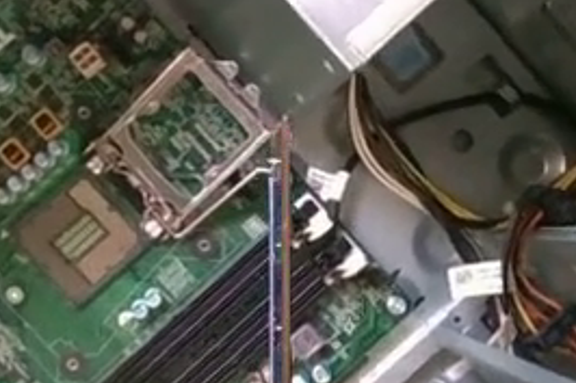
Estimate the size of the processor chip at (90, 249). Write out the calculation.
Actual span ≈ 4.0 cm
Endpoints: (47, 203), (114, 274)
Span in the image = √((114 - 47)² + (274 - 203)²) = 98 px
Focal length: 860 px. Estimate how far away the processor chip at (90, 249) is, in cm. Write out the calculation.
Depth = focal length × actual span / span in the image = 860 × 4.0 / 98 = 35.1 cm
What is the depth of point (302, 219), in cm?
34.8
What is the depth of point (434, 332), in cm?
36.8
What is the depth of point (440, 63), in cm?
37.1
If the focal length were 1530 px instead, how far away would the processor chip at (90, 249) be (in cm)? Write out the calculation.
Depth = focal length × actual span / span in the image = 1530 × 4.0 / 98 = 62.4 cm
